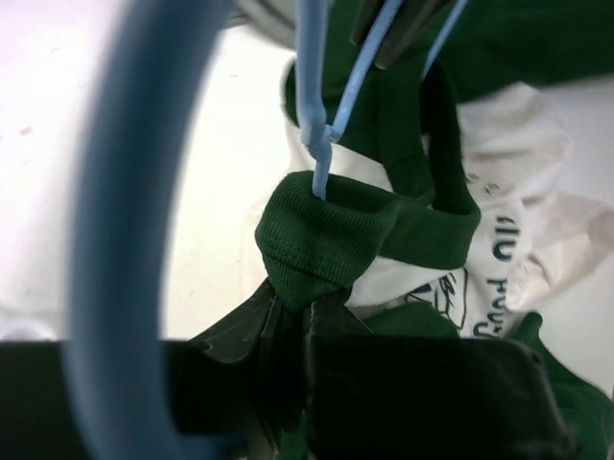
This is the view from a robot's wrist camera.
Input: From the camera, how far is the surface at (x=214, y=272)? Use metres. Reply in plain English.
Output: Measured from the camera, the surface at (x=214, y=272) is 0.29 metres away.
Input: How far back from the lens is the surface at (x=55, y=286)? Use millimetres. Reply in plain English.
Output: In camera coordinates, the surface at (x=55, y=286) has a depth of 290 millimetres.
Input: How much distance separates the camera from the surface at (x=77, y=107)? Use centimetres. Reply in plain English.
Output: The surface at (x=77, y=107) sits 29 centimetres from the camera.
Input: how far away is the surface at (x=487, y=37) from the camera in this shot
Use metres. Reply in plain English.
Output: The surface at (x=487, y=37) has a depth from the camera of 0.25 metres.
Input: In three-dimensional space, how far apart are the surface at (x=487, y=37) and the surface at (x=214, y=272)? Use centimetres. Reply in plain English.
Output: The vector from the surface at (x=487, y=37) to the surface at (x=214, y=272) has a length of 26 centimetres.
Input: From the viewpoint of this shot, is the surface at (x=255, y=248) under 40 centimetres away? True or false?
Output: true
